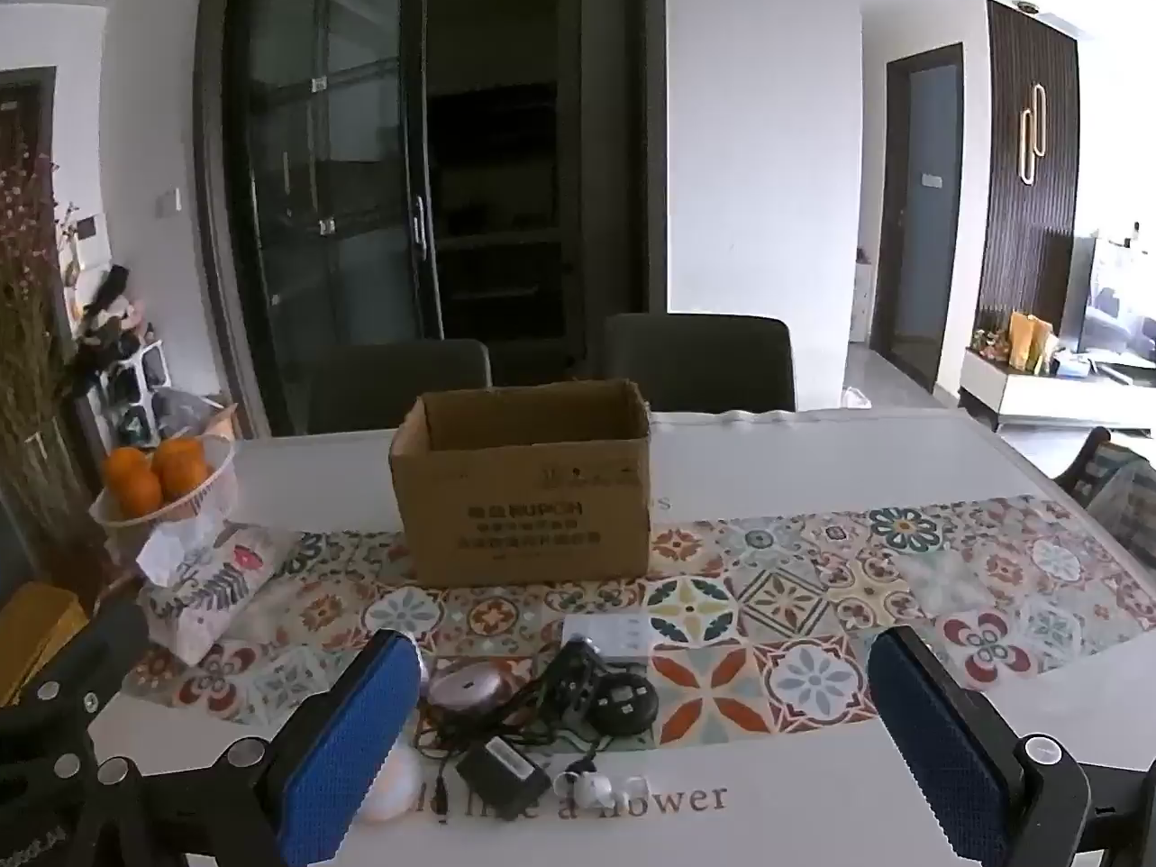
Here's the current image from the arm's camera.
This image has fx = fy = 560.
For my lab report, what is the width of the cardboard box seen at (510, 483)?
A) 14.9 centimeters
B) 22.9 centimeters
B
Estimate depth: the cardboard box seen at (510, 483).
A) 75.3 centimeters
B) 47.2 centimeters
B
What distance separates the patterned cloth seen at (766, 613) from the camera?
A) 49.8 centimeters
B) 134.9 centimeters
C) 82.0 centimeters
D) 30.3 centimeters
A
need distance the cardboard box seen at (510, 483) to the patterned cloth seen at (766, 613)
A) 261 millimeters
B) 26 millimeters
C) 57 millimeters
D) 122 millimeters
A
